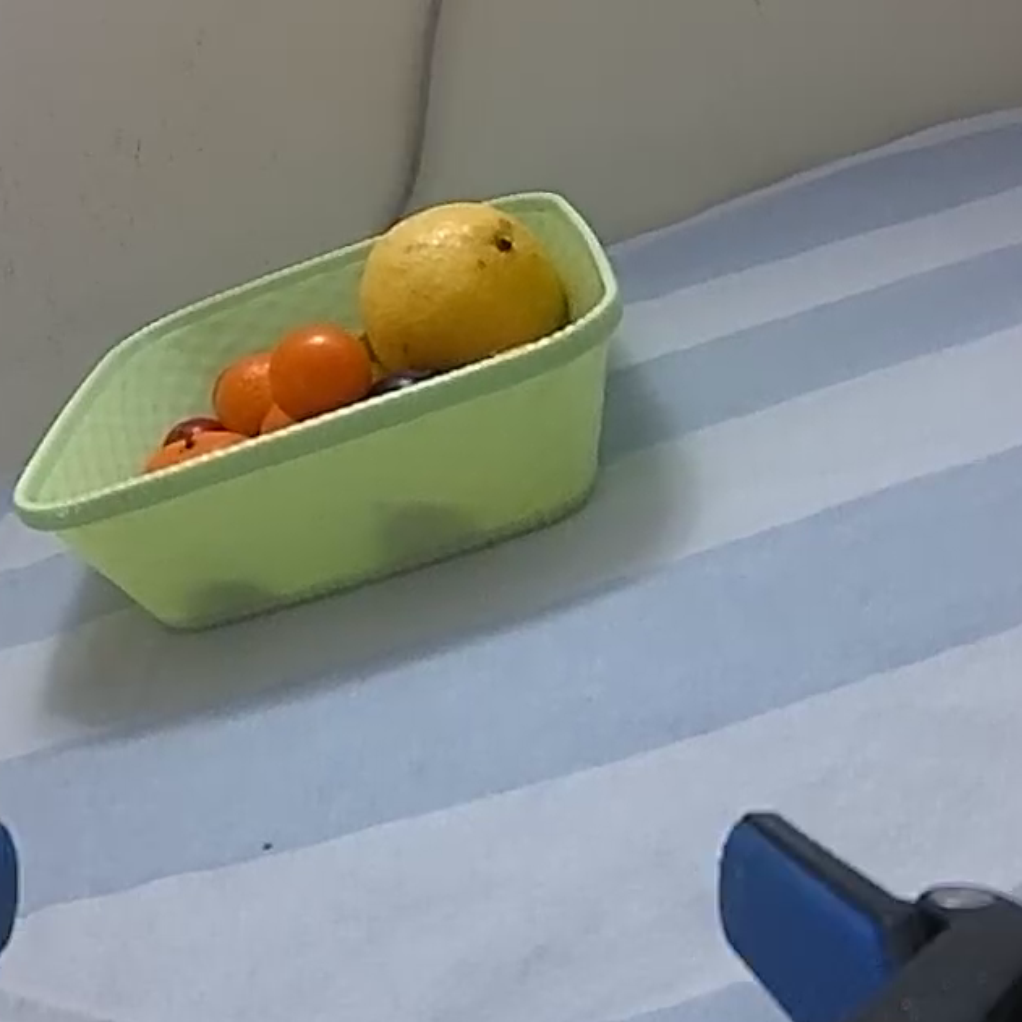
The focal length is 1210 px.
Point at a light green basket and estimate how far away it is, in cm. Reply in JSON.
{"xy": [467, 459], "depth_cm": 30.2}
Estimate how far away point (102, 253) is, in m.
0.52
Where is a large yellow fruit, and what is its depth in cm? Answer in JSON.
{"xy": [457, 282], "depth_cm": 36.3}
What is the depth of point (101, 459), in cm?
39.1
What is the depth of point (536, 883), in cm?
22.0
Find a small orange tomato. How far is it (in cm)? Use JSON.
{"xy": [323, 370], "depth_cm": 34.3}
